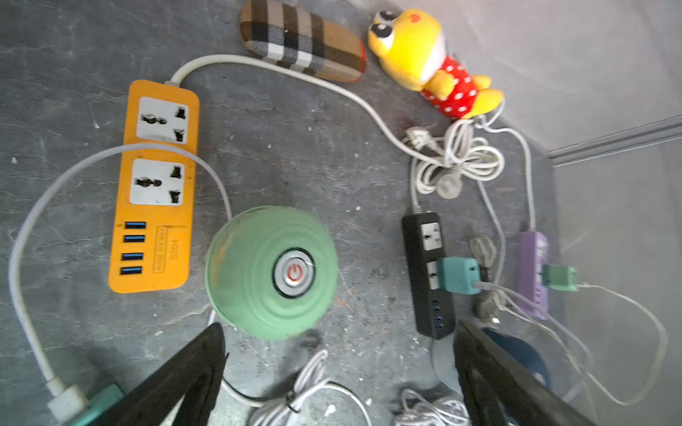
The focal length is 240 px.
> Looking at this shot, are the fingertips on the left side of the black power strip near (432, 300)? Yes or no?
Yes.
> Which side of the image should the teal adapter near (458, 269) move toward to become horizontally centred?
left
